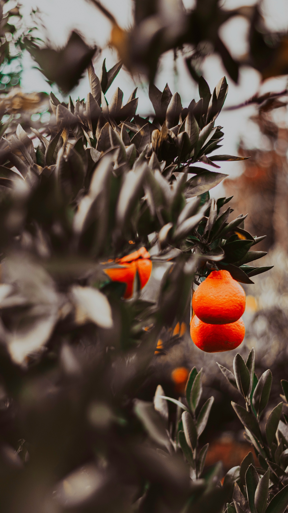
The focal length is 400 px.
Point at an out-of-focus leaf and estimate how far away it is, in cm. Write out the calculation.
Location: (63, 61)
Endpoints: (33, 58), (89, 61)
Apparent size = sqrt((89 - 33)^2 + (61 - 58)^2) = 56 px
Physical size: about 4.9 cm
Distance from the camera = focal length * physical size / apparent size = 400 * 4.9 / 56 = 35.0 cm
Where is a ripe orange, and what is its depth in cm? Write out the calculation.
Location: (131, 270)
Endpoints: (113, 281), (149, 254)
Apparent size = sqrt((149 - 113)^2 + (281 - 254)^2) = 45 px
Physical size: about 5.8 cm
Distance from the camera = focal length * physical size / apparent size = 400 * 5.8 / 45 = 51.6 cm
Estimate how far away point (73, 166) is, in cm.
45.8
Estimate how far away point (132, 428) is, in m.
0.365
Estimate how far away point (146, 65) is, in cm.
30.6
